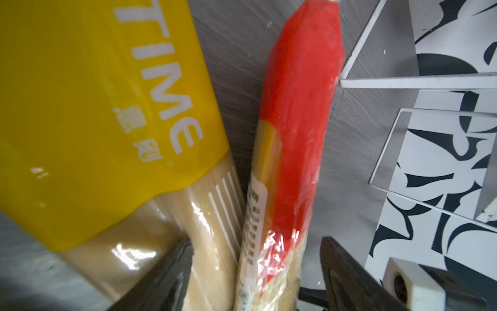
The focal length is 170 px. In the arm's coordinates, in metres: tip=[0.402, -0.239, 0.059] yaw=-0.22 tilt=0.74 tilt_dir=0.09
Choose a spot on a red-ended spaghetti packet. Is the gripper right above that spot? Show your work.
Red-ended spaghetti packet: pixel (308, 55)
Where the gripper would land: (242, 238)
Offset right in the image ≈ 0.020 m
Offset up in the image ≈ 0.090 m
Image right, in the arm's axes = (cos(yaw), sin(yaw)) = (cos(-0.22), sin(-0.22)) = (0.976, -0.218)
Image up, in the arm's axes = (-sin(yaw), cos(yaw)) = (0.218, 0.976)
Move = offset right × image right + offset up × image up = 0.020 × (0.976, -0.218) + 0.090 × (0.218, 0.976) = (0.039, 0.083) m
Target = tip + move = (0.402, -0.239) + (0.039, 0.083) = (0.441, -0.156) m
Distance to move = √(0.039² + 0.083²) = 0.092 m
Lined up (within 0.02 m)? 0.092 ≥ 0.02, so no
